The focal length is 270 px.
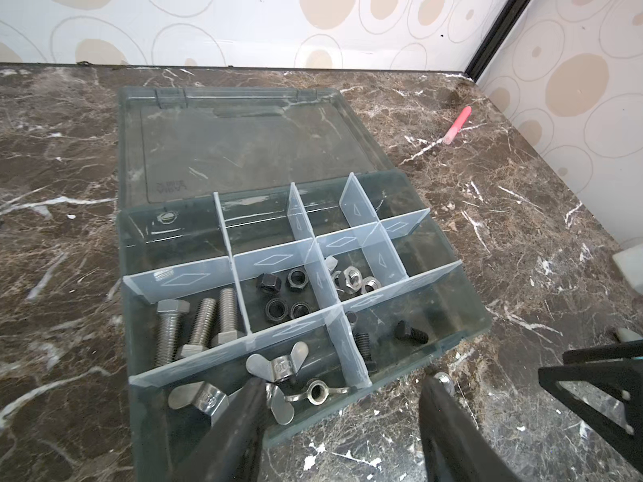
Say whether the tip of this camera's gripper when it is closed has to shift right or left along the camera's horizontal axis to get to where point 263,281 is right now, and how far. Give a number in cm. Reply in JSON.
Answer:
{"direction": "left", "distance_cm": 5.9}

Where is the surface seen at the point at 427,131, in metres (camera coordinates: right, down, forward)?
(0.193, -0.186, 0.475)

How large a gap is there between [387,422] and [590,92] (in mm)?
675

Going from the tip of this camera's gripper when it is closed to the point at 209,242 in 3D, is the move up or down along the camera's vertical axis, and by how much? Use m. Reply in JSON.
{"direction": "up", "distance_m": 0.049}

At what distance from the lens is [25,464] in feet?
0.633

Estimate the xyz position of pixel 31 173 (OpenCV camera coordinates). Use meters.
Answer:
(-0.284, -0.062, 0.290)

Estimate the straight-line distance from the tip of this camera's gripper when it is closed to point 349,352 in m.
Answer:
0.137

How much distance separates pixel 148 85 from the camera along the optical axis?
0.383 meters

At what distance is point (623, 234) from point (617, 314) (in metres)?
0.231

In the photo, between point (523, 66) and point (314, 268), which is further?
point (523, 66)

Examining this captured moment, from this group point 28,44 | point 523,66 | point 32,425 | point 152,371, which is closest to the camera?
point 152,371

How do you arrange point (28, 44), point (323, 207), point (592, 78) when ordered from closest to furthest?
1. point (323, 207)
2. point (28, 44)
3. point (592, 78)

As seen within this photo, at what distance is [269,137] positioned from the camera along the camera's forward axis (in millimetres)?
382

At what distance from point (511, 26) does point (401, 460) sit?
802 mm

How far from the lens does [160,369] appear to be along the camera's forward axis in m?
0.179

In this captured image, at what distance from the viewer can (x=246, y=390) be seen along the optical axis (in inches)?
3.41

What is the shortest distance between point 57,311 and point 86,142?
18.1cm

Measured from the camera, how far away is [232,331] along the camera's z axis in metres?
0.231

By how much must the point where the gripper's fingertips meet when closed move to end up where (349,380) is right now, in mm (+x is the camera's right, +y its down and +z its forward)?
(19, 64, 144)

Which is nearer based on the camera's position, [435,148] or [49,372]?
[49,372]

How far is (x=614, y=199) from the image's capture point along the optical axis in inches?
19.02

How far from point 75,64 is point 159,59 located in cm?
10.1

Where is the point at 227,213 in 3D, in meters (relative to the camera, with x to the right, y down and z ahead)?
(-0.095, -0.026, 0.286)

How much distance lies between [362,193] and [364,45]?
0.401 metres

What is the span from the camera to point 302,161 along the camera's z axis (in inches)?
14.68

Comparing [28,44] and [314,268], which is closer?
[314,268]

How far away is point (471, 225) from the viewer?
383 millimetres
